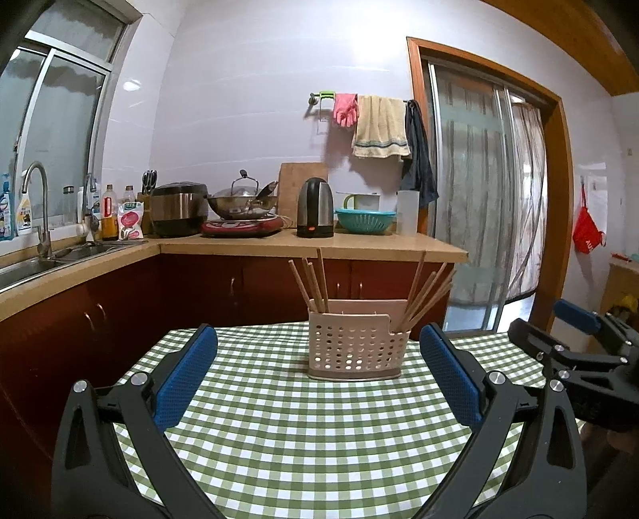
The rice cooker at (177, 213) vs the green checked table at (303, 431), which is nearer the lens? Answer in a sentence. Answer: It looks like the green checked table is nearer.
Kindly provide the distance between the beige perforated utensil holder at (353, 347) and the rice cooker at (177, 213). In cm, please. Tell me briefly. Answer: Best guess: 88.8 cm.
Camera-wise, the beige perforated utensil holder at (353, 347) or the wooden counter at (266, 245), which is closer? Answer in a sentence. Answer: That's the beige perforated utensil holder.
